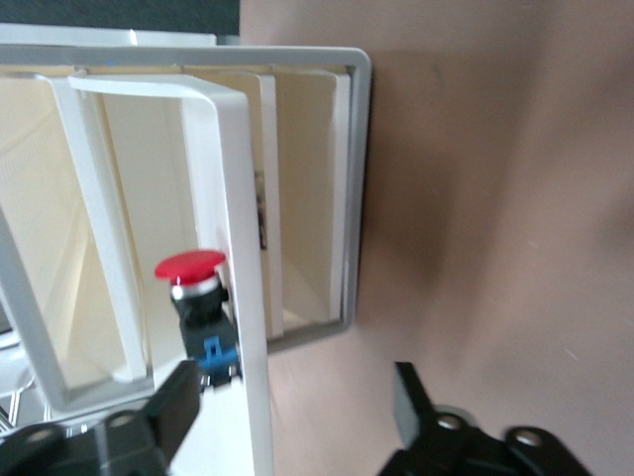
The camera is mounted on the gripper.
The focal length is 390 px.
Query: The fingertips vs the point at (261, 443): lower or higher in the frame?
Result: higher
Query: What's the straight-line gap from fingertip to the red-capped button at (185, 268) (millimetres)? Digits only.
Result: 88
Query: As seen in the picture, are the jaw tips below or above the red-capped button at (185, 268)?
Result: below
